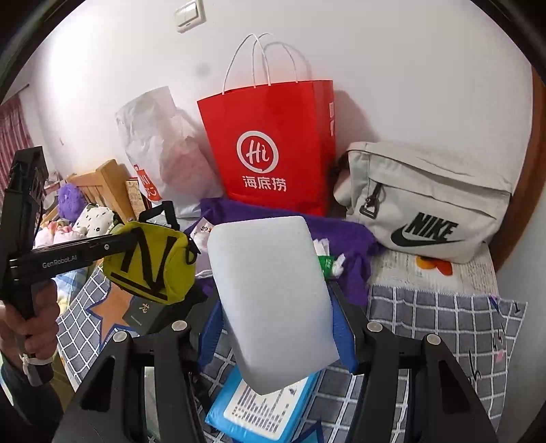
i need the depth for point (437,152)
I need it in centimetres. 28.9 cm or so.
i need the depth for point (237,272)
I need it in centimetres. 10.2 cm or so.
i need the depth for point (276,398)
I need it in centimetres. 16.4 cm or so.
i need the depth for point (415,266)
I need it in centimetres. 31.6 cm or so.
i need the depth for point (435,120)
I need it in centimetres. 27.6 cm or so.
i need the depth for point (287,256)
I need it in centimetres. 11.1 cm or so.
